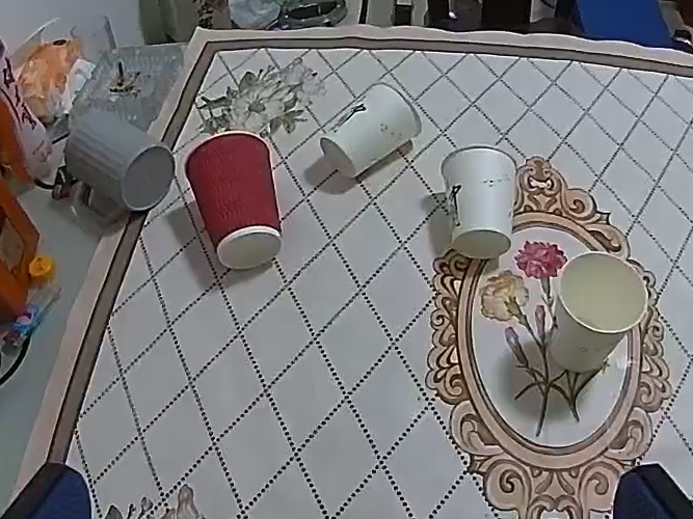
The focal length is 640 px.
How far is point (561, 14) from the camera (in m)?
1.346
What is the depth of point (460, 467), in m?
0.471
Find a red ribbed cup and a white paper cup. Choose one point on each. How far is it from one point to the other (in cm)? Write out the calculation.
Red ribbed cup: pixel (235, 198), depth ≈ 55.9 cm
White paper cup: pixel (479, 201), depth ≈ 54.9 cm
Offset across the image ≈ 21.6 cm
Depth offset = 55.9 - 54.9 = 1.0 cm
Distance = sqrt(offset across the image^2 + depth offset^2) = sqrt(21.6^2 + 1.0^2) = 21.6 cm
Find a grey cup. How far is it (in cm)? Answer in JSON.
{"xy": [121, 162], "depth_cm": 59.0}
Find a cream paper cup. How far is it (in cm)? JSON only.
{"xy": [596, 318], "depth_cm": 44.1}
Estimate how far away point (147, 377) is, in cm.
53.6
